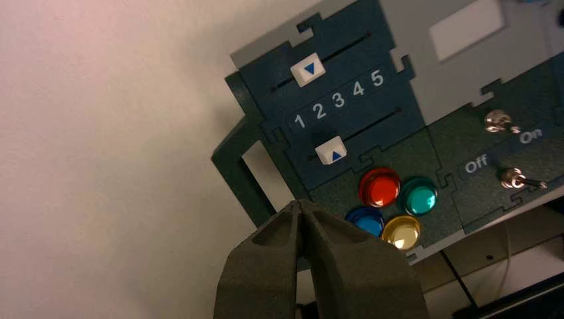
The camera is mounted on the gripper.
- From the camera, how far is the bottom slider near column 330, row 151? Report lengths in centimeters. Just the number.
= 19.3
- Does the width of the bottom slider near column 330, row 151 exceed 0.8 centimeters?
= yep
